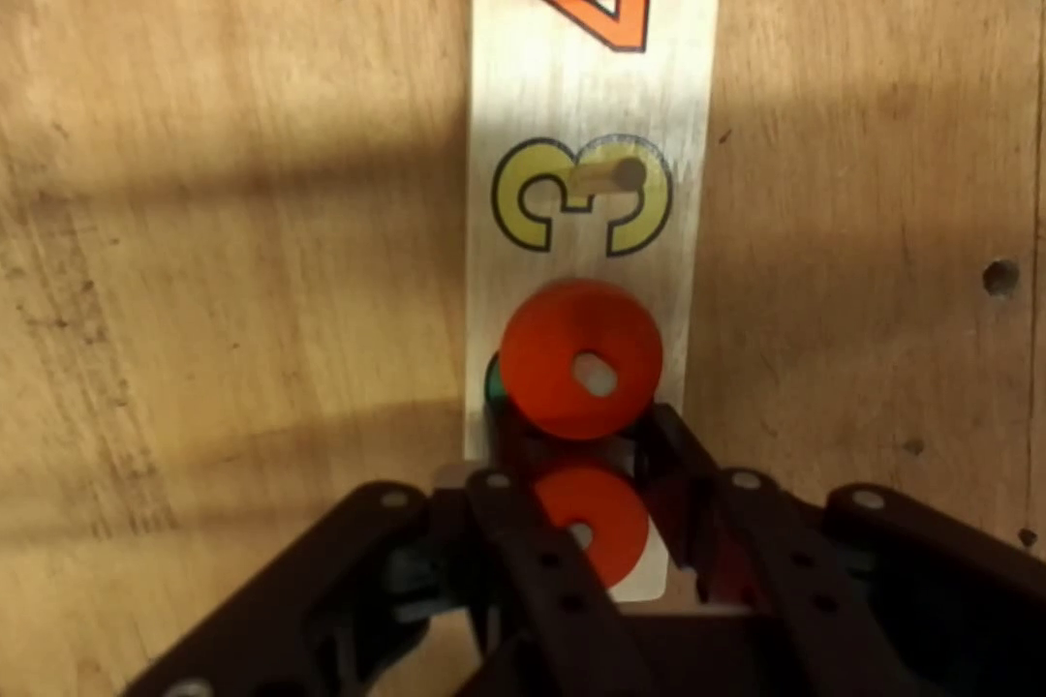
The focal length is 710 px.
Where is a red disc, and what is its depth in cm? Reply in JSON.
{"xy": [580, 318], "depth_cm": 15.7}
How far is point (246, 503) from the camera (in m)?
0.185
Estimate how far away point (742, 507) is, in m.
0.117
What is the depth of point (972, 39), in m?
0.170
